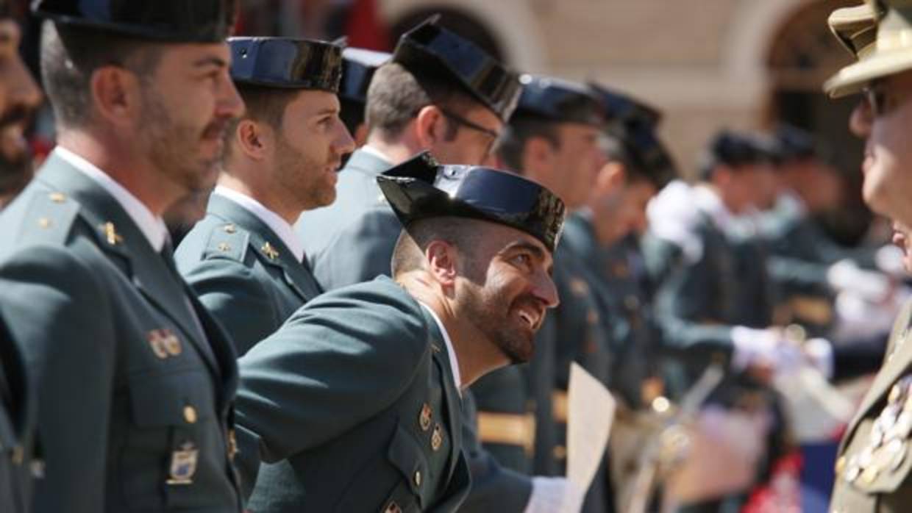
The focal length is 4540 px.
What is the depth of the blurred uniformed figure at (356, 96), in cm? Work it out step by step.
Edges: (387, 52), (358, 147)
Real size ≈ 25.3 cm
Size in the image = √((387 − 358)² + (147 − 52)²) = 99 px
Depth = focal length × real size / size in the image = 4540 × 25.3 / 99 = 1160.2 cm
